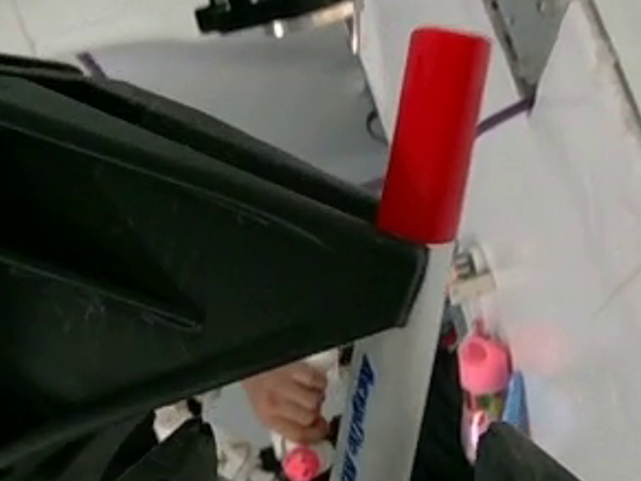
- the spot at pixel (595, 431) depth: 54.9 cm
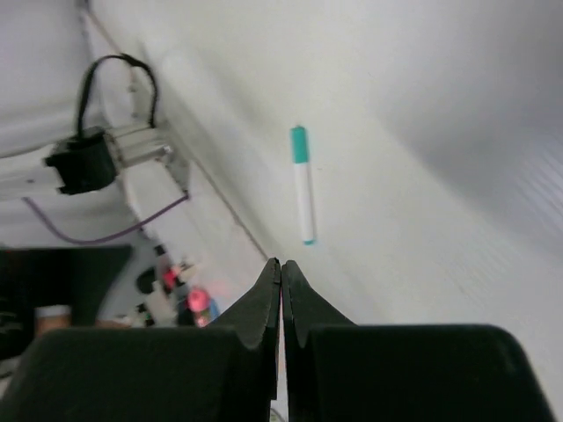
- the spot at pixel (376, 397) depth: 3.0 cm
